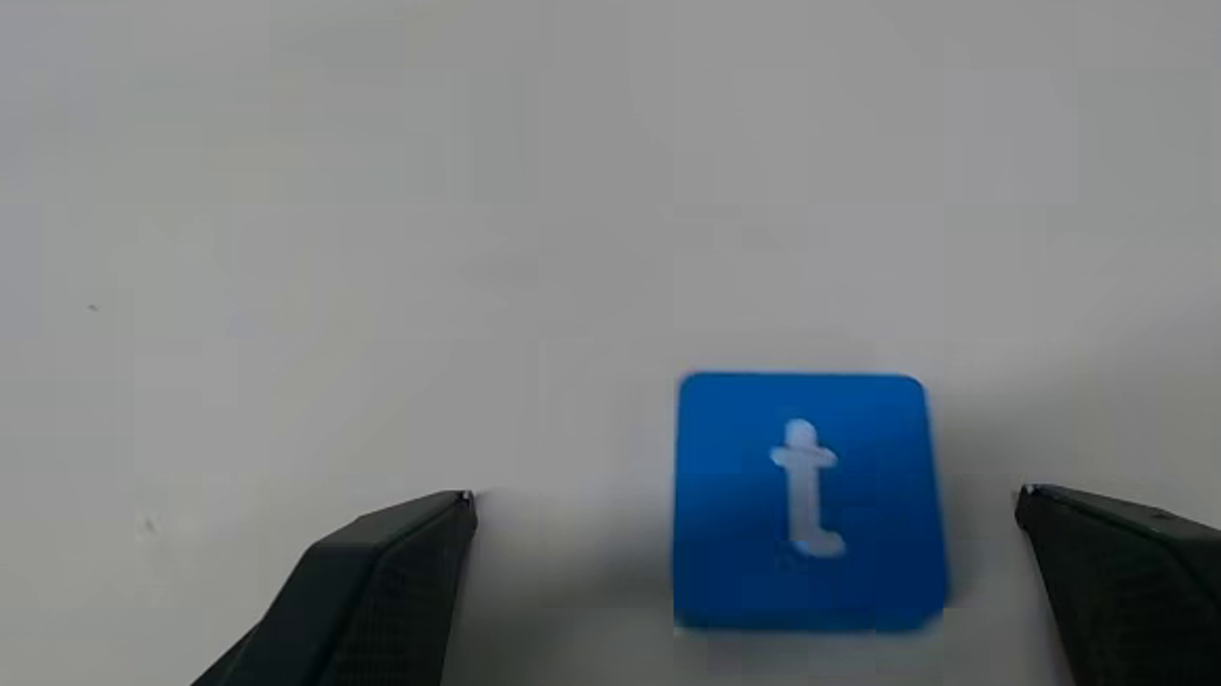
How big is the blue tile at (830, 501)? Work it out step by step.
Actual span ≈ 3.3 cm
Edge pixels: (676, 501), (937, 501)
Span in the image = 937 - 676 = 261 px
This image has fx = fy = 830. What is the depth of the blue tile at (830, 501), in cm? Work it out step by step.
Depth = focal length · actual span / span in the image = 830 · 3.3 / 261 = 10.5 cm
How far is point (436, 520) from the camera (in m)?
0.088
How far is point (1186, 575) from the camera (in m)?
0.071
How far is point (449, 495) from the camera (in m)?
0.098
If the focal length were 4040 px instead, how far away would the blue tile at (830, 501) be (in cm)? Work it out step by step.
Depth = focal length · actual span / span in the image = 4040 · 3.3 / 261 = 51.1 cm
